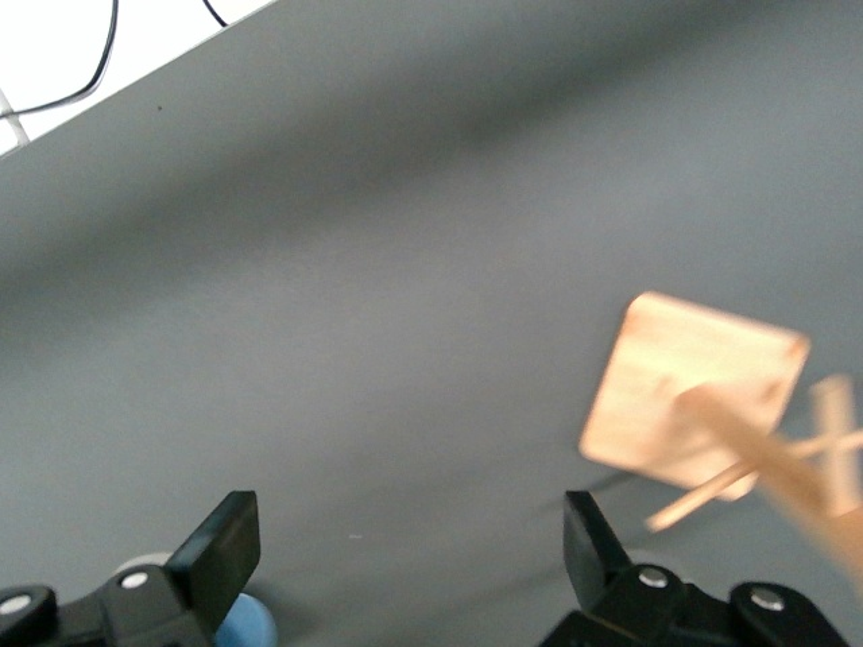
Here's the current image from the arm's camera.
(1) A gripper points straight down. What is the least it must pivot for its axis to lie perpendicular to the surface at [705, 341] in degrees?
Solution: 2
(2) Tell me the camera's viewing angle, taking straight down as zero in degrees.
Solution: 10
